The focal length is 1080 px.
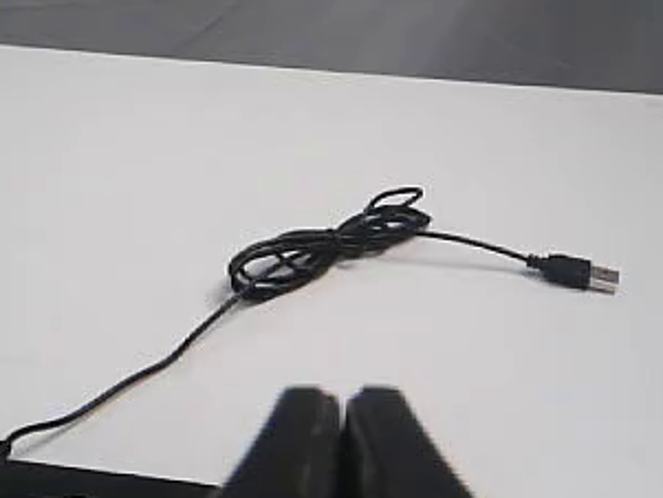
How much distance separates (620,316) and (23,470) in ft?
0.821

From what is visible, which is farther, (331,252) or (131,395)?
(331,252)

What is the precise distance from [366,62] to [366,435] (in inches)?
39.46

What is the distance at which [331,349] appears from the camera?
43.5 centimetres

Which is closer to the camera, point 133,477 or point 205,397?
point 133,477

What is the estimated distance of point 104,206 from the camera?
53.1cm

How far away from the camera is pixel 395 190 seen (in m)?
0.529

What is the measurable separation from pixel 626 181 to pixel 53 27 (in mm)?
731

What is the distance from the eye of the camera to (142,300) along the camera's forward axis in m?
0.463

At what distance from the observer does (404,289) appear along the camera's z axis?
0.473m

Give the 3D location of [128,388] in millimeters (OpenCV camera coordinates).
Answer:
(-77, 53, 413)

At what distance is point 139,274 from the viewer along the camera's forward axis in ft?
1.572

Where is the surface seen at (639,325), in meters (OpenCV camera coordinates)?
(0.128, 0.032, 0.455)

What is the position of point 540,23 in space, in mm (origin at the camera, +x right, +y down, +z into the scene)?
(201, -217, 1038)

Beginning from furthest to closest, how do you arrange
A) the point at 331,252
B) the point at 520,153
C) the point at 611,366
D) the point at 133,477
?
the point at 520,153, the point at 331,252, the point at 611,366, the point at 133,477

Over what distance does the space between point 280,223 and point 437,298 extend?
0.306 feet

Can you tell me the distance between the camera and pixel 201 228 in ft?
1.689

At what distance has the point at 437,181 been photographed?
21.97 inches

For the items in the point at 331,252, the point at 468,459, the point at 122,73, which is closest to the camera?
the point at 468,459

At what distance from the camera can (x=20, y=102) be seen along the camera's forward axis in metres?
0.631

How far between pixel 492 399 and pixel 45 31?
84.0 cm

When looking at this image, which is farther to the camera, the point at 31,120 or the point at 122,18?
the point at 122,18

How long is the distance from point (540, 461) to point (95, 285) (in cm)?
20.5
